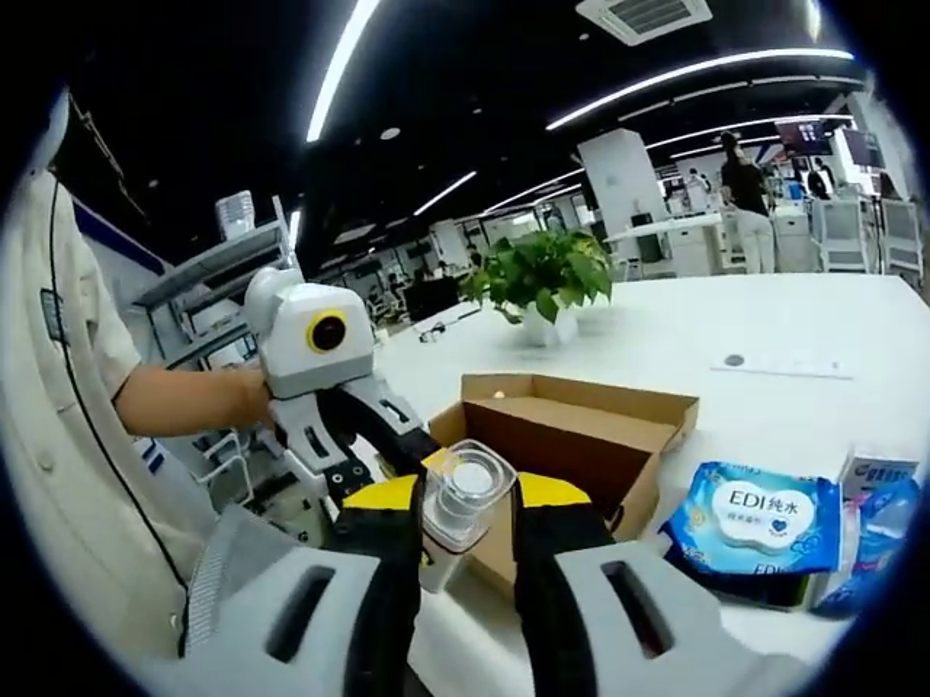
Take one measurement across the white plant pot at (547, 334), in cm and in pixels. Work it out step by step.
True size ≈ 14.2 cm
Edges: (523, 324), (577, 324)
Apparent size = 577 - 523 = 54 px
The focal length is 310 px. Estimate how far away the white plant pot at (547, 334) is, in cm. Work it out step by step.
Depth = focal length · true size / apparent size = 310 · 14.2 / 54 = 81.5 cm
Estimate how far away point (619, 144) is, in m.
4.190
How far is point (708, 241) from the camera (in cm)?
220.1
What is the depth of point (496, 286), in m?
0.700
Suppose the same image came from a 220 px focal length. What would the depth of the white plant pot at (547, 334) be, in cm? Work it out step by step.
Depth = focal length · true size / apparent size = 220 · 14.2 / 54 = 57.9 cm
